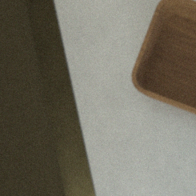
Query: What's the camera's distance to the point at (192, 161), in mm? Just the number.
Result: 357
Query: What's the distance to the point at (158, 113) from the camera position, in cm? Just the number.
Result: 37.1
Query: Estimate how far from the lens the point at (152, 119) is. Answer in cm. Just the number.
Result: 37.3
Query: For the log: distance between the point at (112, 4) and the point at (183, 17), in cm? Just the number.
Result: 9.0
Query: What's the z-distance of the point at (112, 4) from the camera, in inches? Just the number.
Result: 15.6
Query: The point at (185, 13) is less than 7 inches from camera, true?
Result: no
